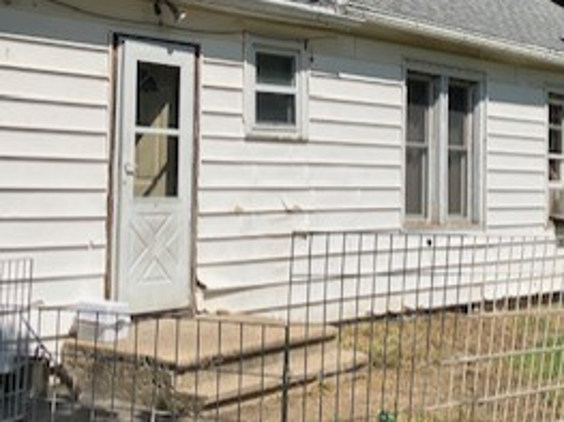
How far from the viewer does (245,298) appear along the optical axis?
9830 millimetres

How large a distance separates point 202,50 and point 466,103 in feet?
15.2

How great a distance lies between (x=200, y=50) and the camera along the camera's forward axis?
9171 mm

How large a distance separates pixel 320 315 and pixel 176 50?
263cm

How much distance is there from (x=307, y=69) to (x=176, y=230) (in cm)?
224

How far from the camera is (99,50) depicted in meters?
8.28

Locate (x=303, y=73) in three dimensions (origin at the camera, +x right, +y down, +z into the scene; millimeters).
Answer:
(202, -1294, 10249)

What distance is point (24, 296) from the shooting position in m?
7.86

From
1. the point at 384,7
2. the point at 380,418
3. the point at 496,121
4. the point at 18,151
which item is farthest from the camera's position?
the point at 496,121

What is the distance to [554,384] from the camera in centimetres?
503

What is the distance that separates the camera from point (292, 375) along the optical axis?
7.25m

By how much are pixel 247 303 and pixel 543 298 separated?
494 cm

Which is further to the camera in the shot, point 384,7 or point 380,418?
point 384,7

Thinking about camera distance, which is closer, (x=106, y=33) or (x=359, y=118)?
(x=106, y=33)

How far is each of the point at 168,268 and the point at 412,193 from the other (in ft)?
13.2

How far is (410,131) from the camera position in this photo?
39.6ft

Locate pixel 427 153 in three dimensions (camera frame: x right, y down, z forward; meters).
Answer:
(1.61, -0.65, 12.23)

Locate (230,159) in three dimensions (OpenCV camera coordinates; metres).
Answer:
(-0.45, -0.45, 9.53)

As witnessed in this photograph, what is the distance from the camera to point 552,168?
48.3 ft

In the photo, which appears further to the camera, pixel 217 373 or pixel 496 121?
pixel 496 121

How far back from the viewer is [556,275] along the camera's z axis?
6141 mm

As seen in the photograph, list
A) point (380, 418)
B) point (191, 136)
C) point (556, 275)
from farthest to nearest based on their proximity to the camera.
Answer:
point (191, 136)
point (556, 275)
point (380, 418)

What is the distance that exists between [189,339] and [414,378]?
11.9ft
